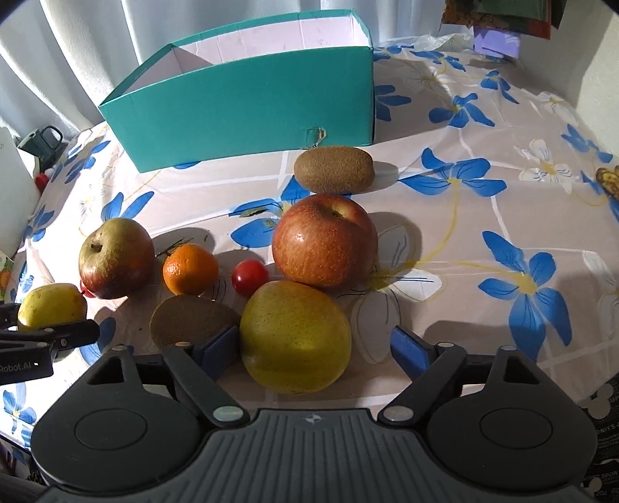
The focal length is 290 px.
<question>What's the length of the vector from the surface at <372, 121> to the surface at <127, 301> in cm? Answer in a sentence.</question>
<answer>It's about 28.0 cm.</answer>
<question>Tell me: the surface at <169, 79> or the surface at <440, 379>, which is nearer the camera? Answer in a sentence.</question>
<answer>That's the surface at <440, 379>.</answer>
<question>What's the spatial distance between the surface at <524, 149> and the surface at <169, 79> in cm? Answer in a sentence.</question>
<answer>I'd say 38.8 cm.</answer>
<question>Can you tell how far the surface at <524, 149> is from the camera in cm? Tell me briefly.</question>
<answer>25.8 cm from the camera.</answer>
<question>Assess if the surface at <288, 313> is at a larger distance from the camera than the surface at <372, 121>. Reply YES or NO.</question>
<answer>NO</answer>
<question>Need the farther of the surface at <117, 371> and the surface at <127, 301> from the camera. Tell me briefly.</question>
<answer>The surface at <127, 301>, by depth.</answer>
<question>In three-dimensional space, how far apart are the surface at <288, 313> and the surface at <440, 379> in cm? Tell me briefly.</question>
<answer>Close to 8.9 cm.</answer>
